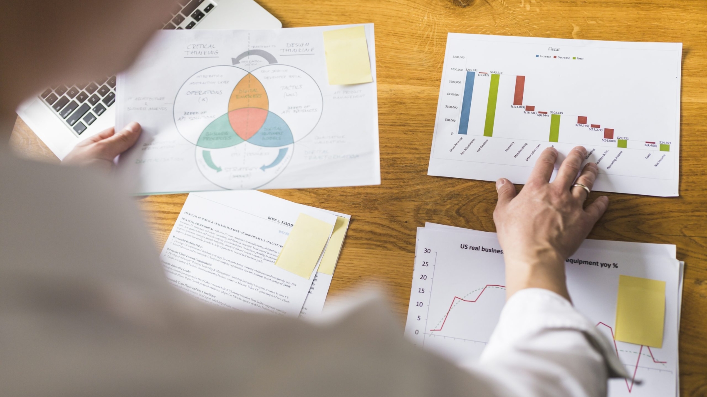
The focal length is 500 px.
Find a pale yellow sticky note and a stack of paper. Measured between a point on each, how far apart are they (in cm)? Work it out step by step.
Pale yellow sticky note: at (641, 311), depth: about 53.5 cm
Stack of paper: at (254, 252), depth: about 61.2 cm
Gap across the image: about 43.1 cm
Depth gap = 61.2 - 53.5 = 7.7 cm
Distance = sqrt(gap across the image^2 + depth gap^2) = sqrt(43.1^2 + 7.7^2) = 43.8 cm
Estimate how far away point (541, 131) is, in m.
0.605
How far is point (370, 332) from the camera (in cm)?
30.5
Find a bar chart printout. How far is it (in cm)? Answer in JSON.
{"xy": [559, 109], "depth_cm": 60.7}
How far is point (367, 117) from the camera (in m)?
0.644
